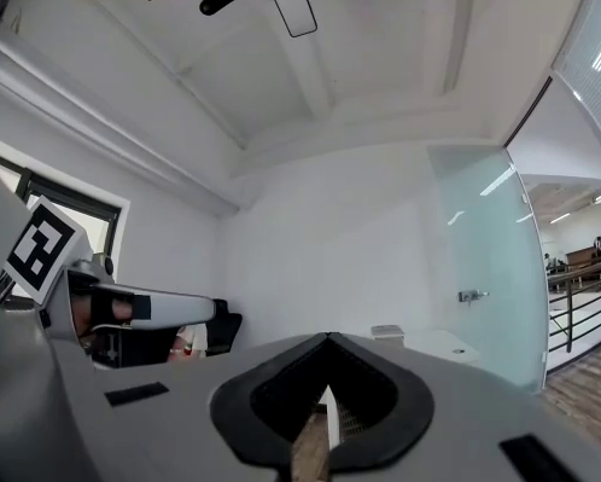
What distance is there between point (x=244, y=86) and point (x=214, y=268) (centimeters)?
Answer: 212.9 centimeters.
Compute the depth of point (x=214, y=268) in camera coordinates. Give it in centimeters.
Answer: 201.1 centimeters.
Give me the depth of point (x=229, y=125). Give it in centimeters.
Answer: 221.9 centimeters.
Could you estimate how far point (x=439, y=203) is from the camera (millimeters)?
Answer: 1238 millimeters.
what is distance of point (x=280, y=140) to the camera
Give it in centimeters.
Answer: 224.8 centimeters.
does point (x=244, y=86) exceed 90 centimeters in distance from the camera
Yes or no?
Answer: Yes.
